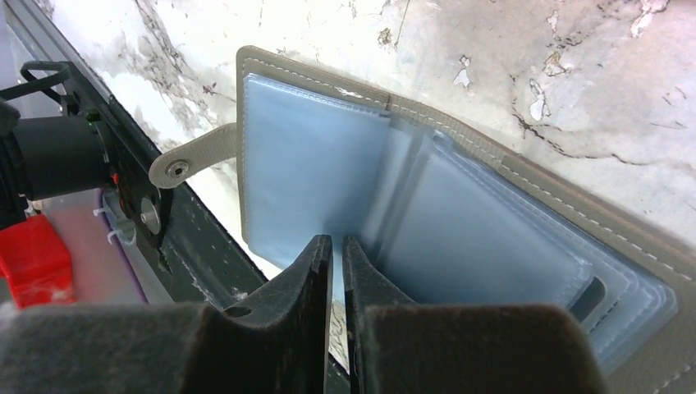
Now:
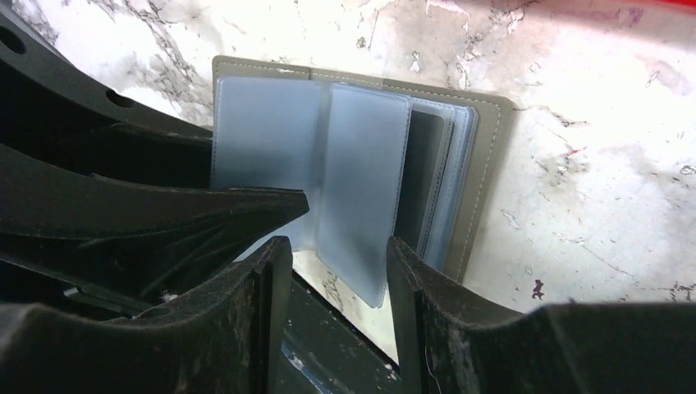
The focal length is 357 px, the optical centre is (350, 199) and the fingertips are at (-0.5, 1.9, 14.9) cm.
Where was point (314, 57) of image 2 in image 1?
[321, 54]
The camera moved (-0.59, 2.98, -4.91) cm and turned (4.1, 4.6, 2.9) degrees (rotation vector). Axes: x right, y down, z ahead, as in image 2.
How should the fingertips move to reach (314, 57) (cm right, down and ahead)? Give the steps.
Same point in image 1: (321, 54)
Lens distortion: small
With the camera's turn undone = (321, 54) rotated by (-4.1, -4.6, -2.9) degrees = (286, 84)
Parallax in x = 286 - 314 = -28 px
Pixels from centre = 286 - 350 = -64 px
Depth = (focal length × move right - pixels from centre × move ahead) / parallax = (357 × (-0.59) - (-64) × (-4.91)) / (-28) = (-210.63 - 314.24) / (-28) = -524.87 / (-28) = 18.7 cm
Right of the camera = (x - centre x) × depth / focal length = (314 - 350) × 18.7 / 357 = -1.9 cm
Down from the camera = (y - centre y) × depth / focal length = (57 - 199) × 18.7 / 357 = -7.4 cm
From the fingertips = (right, down, depth) - fingertips = (-1.9, -7.4, 18.7) - (-0.5, 1.9, 14.9) = (-1.4, -9.3, 3.8) cm
Would closing now pinch that exact spot? no
